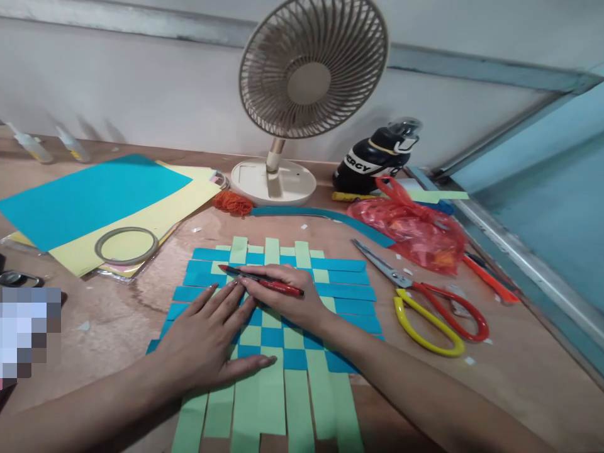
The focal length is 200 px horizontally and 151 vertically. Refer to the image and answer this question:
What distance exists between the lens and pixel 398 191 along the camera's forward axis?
0.440 metres

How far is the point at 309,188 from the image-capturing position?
43.5 cm

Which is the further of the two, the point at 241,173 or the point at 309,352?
the point at 241,173

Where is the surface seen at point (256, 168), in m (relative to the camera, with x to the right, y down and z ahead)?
(-0.102, -0.172, 0.432)

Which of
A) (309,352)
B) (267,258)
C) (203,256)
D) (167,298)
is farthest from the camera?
(267,258)

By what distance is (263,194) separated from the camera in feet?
1.274

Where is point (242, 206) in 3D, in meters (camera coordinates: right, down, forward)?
(-0.116, -0.053, 0.368)

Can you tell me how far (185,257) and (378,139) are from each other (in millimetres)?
450

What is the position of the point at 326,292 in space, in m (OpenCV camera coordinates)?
(0.035, 0.137, 0.334)

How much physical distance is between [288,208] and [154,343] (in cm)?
35.2

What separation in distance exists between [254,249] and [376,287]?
21.6 cm

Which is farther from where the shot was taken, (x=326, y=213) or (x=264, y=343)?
(x=326, y=213)

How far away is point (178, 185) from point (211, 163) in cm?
13.4

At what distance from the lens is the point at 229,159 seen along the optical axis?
1.593 ft

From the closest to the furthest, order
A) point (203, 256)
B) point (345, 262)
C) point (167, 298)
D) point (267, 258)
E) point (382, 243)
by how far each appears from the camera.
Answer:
point (167, 298), point (203, 256), point (267, 258), point (345, 262), point (382, 243)

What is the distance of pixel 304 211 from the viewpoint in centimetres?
43.5

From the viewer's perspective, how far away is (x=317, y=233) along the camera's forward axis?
410 mm

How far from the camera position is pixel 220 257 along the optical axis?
308mm

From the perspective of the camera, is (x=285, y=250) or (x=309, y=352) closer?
(x=309, y=352)

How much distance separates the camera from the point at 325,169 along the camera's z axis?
56.2 cm

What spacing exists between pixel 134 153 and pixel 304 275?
55.0 cm

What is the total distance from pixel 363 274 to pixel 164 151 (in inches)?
23.16

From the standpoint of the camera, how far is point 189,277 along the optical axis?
0.883 ft
